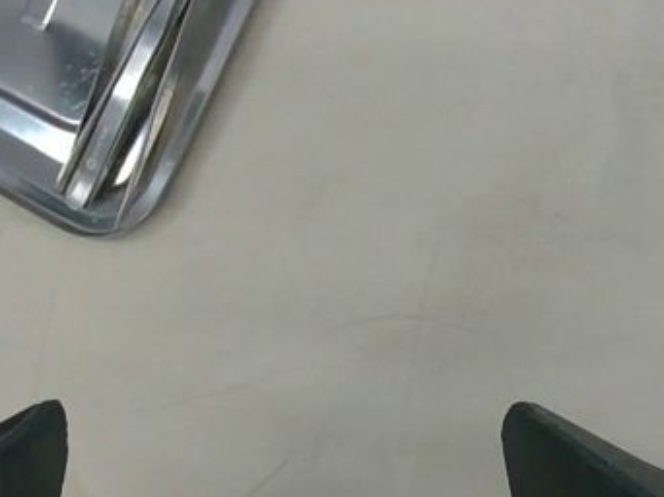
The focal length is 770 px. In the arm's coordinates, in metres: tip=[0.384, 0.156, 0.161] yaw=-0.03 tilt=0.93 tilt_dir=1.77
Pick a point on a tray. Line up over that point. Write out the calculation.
Tray: pixel (32, 12)
Where the gripper would land: (399, 383)
Gap right in the image ≈ -0.153 m
Gap up in the image ≈ 0.154 m
Image right, in the arm's axes = (cos(yaw), sin(yaw)) = (cos(-0.03), sin(-0.03)) = (1.000, -0.030)
Image up, in the arm's axes = (-sin(yaw), cos(yaw)) = (0.030, 1.000)
Move = gap right · image right + gap up · image up = -0.153 · (1.000, -0.030) + 0.154 · (0.030, 1.000) = (-0.148, 0.159) m
New position = tip + move = (0.384, 0.156) + (-0.148, 0.159) = (0.236, 0.315) m
Length of the move = √((-0.148)² + 0.159²) = 0.217 m
Lined up to begin with (within 0.02 m)? 0.217 ≥ 0.02, so no
